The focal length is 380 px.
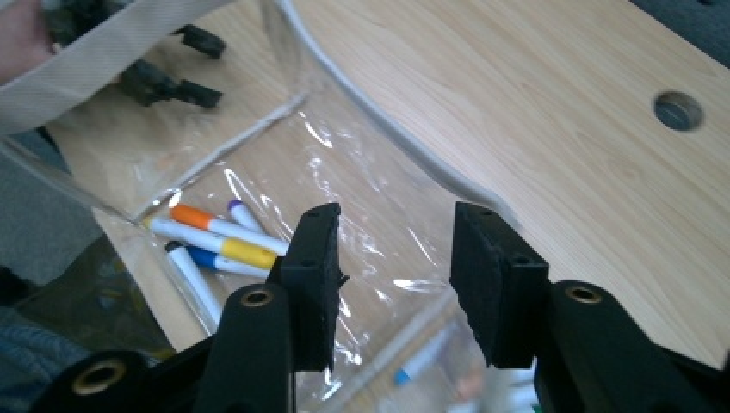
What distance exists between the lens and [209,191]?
13.80 inches

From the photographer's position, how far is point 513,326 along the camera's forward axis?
0.073 m

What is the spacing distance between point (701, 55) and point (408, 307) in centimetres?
41.8

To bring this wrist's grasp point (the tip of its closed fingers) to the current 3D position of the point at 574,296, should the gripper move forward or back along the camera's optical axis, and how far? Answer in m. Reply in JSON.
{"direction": "back", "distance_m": 0.044}

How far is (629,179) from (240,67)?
0.409 meters

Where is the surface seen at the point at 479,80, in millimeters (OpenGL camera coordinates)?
(121, 133, -393)

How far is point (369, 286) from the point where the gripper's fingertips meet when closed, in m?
0.215

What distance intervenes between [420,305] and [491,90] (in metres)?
0.234

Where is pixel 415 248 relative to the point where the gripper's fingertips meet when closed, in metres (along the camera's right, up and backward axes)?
(0.036, -0.031, -0.218)

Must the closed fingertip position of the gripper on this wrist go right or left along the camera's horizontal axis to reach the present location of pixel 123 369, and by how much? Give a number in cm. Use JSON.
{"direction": "left", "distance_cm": 4.5}

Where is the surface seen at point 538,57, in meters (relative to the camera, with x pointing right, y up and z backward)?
(0.188, 0.161, -0.403)

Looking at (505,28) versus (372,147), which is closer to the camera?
(372,147)

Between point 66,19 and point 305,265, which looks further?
point 66,19

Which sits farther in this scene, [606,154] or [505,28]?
[505,28]

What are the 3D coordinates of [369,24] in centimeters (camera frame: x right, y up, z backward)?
(0.6, 20.5, -42.2)

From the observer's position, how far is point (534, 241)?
33.2 centimetres

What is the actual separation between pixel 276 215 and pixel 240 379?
29.9cm

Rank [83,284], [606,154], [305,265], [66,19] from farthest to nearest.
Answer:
1. [83,284]
2. [606,154]
3. [66,19]
4. [305,265]

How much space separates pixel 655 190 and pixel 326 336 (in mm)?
393

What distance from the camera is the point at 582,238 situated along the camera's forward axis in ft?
1.091

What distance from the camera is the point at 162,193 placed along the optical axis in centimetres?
34.6

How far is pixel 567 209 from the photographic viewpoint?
0.342 m

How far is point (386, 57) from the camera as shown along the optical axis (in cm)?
40.5

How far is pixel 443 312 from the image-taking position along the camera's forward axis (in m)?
0.309

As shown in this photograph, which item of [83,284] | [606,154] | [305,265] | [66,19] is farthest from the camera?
[83,284]

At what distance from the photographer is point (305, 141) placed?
369 millimetres

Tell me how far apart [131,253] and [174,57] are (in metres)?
0.222
